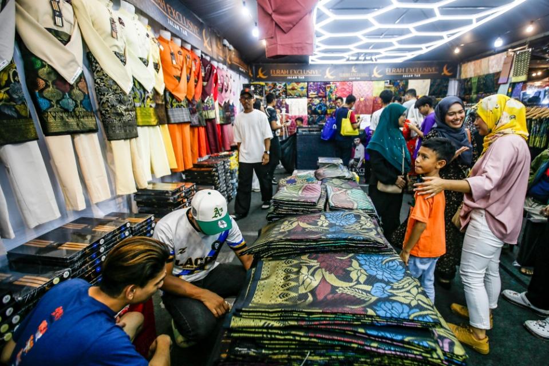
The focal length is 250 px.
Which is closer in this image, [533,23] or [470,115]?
[470,115]

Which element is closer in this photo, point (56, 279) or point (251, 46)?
point (56, 279)

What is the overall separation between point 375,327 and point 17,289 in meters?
1.56

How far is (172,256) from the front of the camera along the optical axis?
1.47 meters

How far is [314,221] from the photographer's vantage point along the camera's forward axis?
117 cm

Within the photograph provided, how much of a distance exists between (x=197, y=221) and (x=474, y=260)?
1.65m

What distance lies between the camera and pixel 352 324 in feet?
2.13

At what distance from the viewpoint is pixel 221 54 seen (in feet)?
15.2

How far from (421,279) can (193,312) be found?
1658 millimetres

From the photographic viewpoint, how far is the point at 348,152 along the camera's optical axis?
4746 mm

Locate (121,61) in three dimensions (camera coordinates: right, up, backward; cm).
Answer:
(-117, 93, -192)

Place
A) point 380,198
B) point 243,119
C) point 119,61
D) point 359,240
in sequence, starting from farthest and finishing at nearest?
point 243,119 → point 380,198 → point 119,61 → point 359,240

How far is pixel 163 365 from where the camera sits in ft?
3.49

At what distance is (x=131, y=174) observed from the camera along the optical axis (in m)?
2.10

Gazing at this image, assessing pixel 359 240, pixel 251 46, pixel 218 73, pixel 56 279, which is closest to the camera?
pixel 359 240

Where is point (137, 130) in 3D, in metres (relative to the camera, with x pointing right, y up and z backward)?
(-1.20, 0.46, -2.19)

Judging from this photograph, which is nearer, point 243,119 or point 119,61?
point 119,61

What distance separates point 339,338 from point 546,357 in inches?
72.7

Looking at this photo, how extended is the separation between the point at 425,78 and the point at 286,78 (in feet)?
14.2

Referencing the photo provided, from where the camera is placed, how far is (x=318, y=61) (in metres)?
7.66

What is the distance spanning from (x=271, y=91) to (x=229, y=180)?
15.1 ft

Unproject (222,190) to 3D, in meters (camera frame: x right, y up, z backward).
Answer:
(-0.81, -0.12, -3.90)

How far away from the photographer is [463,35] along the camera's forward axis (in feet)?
19.3
